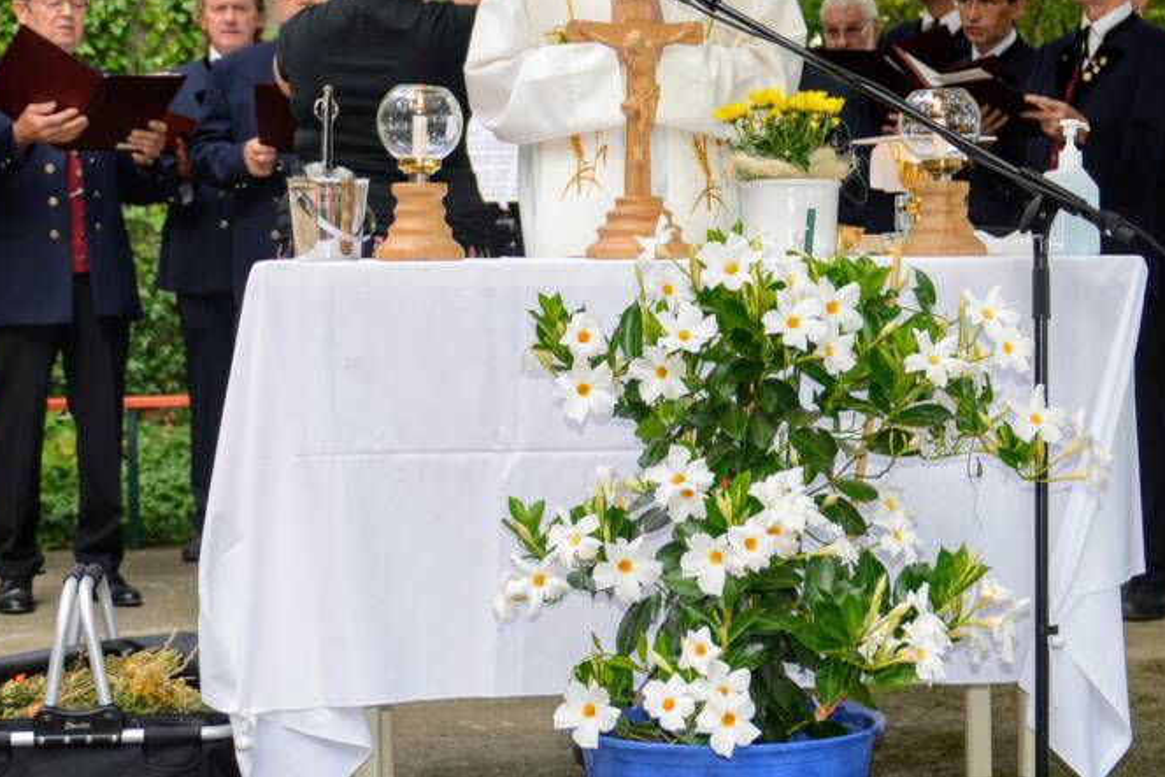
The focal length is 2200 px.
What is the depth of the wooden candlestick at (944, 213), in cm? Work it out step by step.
Endpoints: (901, 248), (987, 248)
True size ≈ 17.4 cm
Size in pixels = 987 - 901 = 86 px
Depth = focal length * true size / size in pixels = 2200 * 17.4 / 86 = 445.1 cm
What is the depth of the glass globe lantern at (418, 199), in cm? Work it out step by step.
Endpoints: (420, 84), (419, 261)
True size ≈ 34.9 cm
Size in pixels = sqrt((420 - 419)^2 + (261 - 84)^2) = 177 px
Depth = focal length * true size / size in pixels = 2200 * 34.9 / 177 = 433.8 cm
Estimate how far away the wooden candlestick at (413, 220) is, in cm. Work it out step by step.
Endpoints: (373, 253), (465, 253)
True size ≈ 17.5 cm
Size in pixels = 465 - 373 = 92 px
Depth = focal length * true size / size in pixels = 2200 * 17.5 / 92 = 418.5 cm
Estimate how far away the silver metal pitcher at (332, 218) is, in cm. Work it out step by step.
Endpoints: (316, 163), (316, 261)
True size ≈ 19.5 cm
Size in pixels = 261 - 163 = 98 px
Depth = focal length * true size / size in pixels = 2200 * 19.5 / 98 = 437.8 cm
